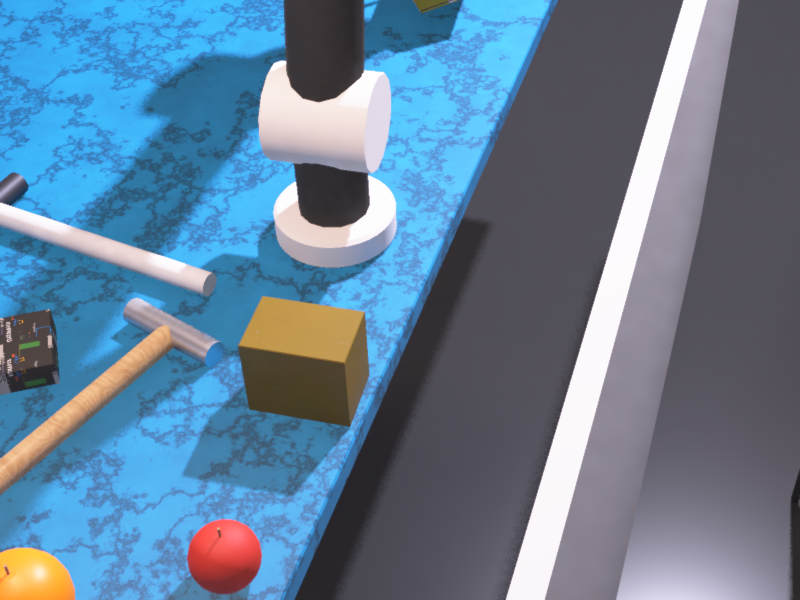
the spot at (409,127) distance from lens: 146.3 cm
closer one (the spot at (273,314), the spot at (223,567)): the spot at (223,567)
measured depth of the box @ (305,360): 107.5 cm
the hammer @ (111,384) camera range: 114.1 cm
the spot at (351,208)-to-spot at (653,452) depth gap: 83.2 cm
